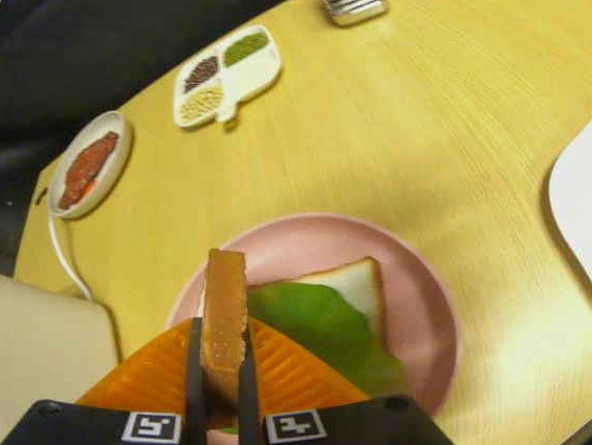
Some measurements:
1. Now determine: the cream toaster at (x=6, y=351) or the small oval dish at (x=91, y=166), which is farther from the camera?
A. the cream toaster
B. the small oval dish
B
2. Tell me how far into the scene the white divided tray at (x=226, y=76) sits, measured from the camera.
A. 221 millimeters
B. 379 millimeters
B
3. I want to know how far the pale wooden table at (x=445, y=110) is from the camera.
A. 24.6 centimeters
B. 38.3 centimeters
A
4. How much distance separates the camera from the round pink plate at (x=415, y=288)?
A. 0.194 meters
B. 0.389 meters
A
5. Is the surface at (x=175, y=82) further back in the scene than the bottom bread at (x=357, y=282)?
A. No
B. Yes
B
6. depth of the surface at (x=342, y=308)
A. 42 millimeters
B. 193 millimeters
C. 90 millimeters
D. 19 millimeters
B
